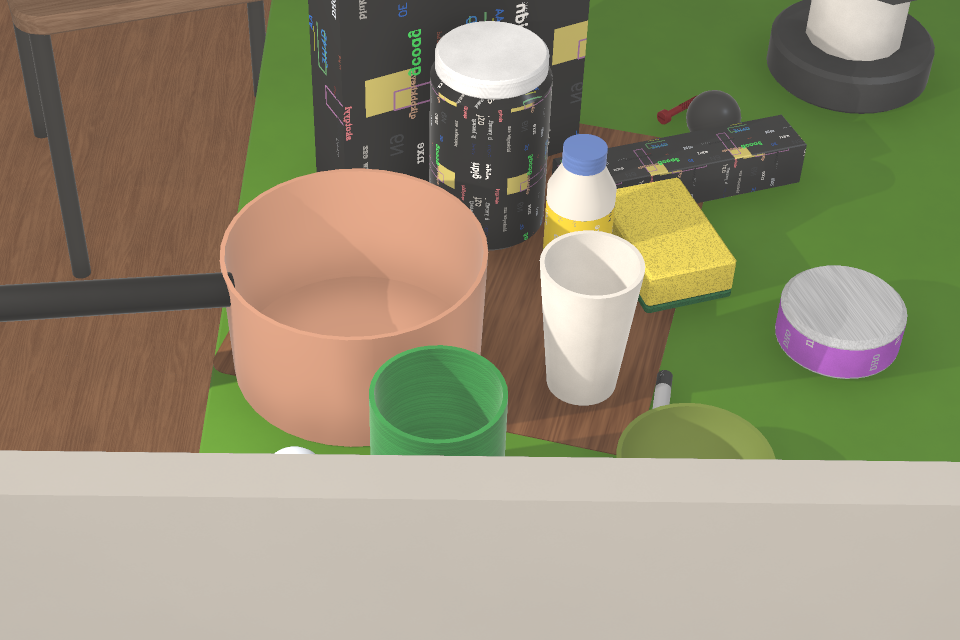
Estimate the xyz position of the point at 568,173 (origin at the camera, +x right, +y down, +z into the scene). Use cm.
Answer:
(6.0, -9.9, 110.6)

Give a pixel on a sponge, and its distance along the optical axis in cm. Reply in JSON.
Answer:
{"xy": [673, 245], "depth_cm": 115.0}

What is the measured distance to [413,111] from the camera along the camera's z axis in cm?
118.3

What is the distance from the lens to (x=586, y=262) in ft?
3.482

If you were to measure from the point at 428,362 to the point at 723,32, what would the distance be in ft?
1.891

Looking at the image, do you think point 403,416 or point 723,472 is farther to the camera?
point 403,416

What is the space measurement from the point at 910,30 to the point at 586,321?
517 mm

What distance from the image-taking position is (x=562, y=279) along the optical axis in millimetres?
1063

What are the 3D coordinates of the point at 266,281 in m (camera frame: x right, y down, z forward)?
(-0.146, -0.026, 1.122)

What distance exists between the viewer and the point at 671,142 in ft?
4.052

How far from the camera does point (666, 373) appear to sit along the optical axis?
108.7 centimetres

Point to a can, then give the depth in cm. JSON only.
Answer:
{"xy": [840, 322], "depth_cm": 109.4}

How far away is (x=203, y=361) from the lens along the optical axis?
7.773 ft

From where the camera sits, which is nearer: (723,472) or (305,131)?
(723,472)

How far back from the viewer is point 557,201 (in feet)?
3.654

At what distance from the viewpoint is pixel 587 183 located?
1.103m

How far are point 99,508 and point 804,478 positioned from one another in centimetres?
23.9

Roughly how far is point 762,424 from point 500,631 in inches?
19.98
